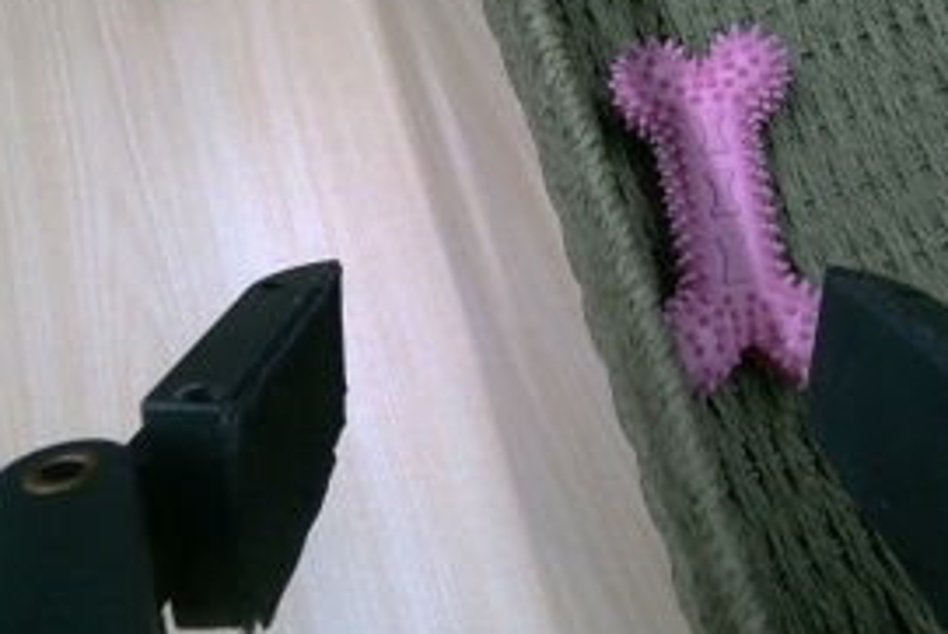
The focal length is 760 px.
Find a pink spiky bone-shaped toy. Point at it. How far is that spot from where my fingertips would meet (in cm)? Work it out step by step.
Where the fingertips would meet: at (562, 299), depth ≈ 11.2 cm
Pink spiky bone-shaped toy: at (697, 106), depth ≈ 24.0 cm
Forward = object depth − fingertip depth = 24.0 − 11.2 = 12.8 cm
Right of the fingertips ≈ 5.3 cm
Down from the fingertips ≈ -5.3 cm
Distance = √(forward² + right² + down²) = √(12.8² + 5.3² + (-5.3)²) = 14.8 cm
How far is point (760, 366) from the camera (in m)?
0.238
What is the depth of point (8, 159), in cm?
31.4
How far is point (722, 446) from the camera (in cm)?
23.7
